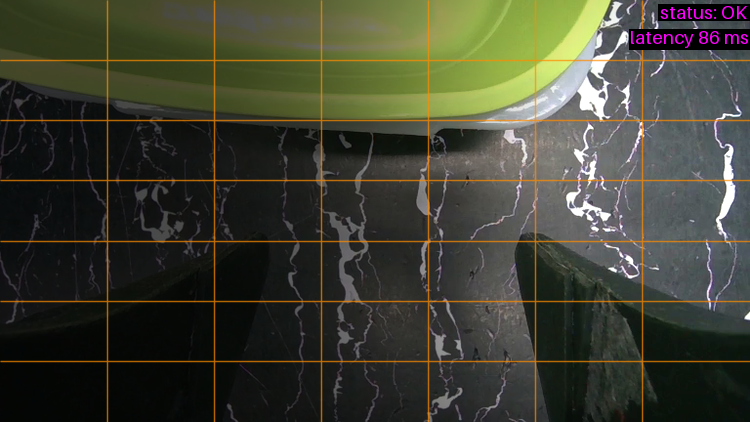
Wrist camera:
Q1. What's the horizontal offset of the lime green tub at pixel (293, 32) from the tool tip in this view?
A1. It's 49 millimetres left.

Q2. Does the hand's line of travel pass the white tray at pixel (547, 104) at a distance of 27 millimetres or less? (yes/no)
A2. No

